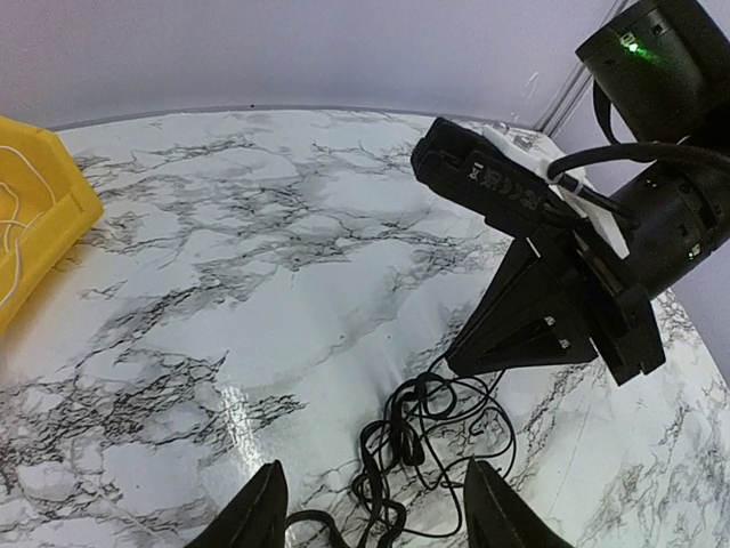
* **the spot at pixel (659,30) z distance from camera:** 11.2 cm
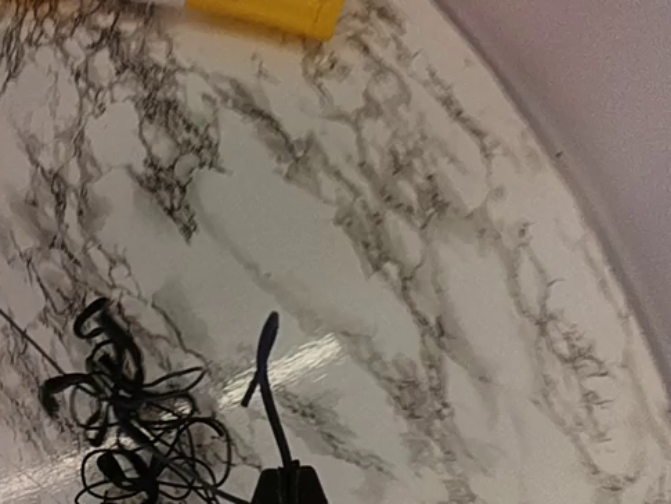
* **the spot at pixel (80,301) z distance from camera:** 26.6 cm
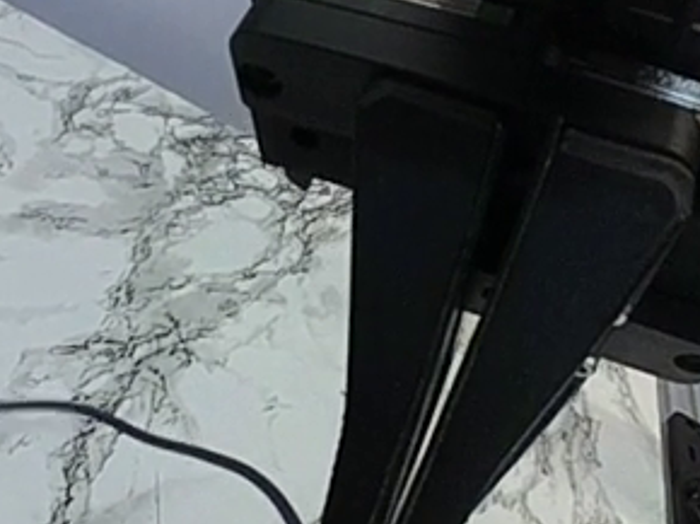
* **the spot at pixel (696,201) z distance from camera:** 12.2 cm
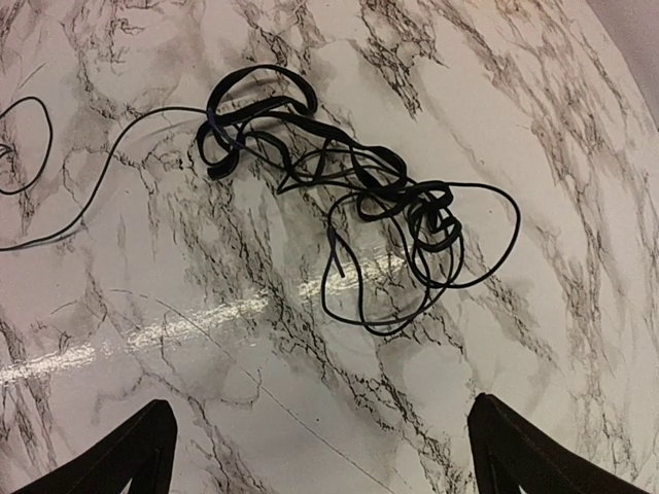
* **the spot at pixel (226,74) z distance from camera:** 20.7 cm
